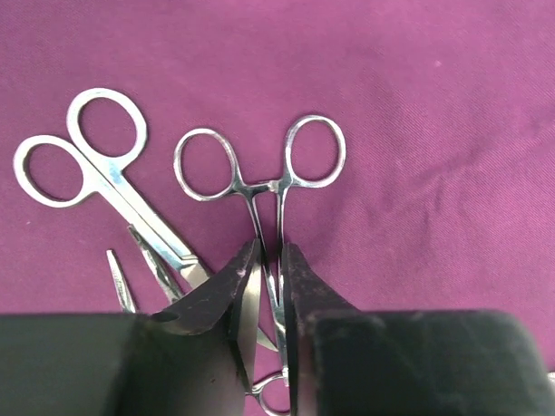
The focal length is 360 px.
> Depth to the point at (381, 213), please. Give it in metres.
0.146
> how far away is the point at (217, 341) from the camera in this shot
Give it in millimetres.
62
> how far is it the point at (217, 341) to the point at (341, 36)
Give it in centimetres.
10.8
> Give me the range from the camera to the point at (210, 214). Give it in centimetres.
14.2
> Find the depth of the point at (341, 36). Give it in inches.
4.8
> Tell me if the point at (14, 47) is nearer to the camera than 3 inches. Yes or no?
no
